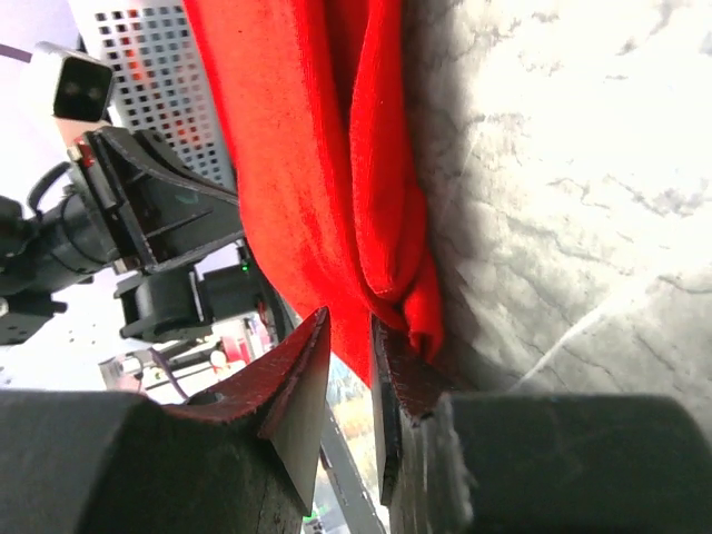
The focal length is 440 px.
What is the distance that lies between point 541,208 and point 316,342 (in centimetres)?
7.1

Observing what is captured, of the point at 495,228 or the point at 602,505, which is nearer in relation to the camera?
the point at 602,505

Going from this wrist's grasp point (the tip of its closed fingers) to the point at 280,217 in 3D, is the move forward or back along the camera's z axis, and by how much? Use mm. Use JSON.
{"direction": "forward", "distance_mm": 50}

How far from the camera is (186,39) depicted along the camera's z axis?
17.02 inches

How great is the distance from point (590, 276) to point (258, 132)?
170mm

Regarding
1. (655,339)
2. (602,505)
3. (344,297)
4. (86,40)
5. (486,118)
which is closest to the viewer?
(602,505)

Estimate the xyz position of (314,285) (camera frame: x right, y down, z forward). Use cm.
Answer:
(-2.2, 0.9, 18.9)

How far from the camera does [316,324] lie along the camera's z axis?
0.421 feet

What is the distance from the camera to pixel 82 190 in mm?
282

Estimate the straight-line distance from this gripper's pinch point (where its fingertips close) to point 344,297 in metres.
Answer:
0.020

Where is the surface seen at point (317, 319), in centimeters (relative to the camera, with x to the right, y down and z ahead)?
(-1.4, 1.7, 13.2)

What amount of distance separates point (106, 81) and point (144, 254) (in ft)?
0.427

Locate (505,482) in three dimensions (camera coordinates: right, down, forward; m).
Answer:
(0.010, 0.015, 0.030)

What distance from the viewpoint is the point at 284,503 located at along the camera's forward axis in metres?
0.088

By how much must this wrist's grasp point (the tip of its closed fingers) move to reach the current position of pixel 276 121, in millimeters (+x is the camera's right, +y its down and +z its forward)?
(-31, -77, 29)

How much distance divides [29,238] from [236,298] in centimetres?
23.0

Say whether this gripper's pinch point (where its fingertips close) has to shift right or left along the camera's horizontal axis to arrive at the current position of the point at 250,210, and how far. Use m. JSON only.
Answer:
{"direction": "left", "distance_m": 0.053}

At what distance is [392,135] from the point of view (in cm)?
9.7

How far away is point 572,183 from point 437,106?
40 mm

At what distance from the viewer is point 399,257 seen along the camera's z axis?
10.8 centimetres

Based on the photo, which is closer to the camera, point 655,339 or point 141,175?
point 655,339

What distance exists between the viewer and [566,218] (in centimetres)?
7.0

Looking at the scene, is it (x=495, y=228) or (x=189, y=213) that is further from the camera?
(x=189, y=213)

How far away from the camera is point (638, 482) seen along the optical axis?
0.030 meters

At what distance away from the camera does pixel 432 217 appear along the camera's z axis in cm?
11.1

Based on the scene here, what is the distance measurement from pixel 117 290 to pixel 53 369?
4.43 inches

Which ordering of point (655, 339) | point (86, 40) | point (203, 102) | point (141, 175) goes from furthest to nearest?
point (203, 102) > point (86, 40) > point (141, 175) > point (655, 339)
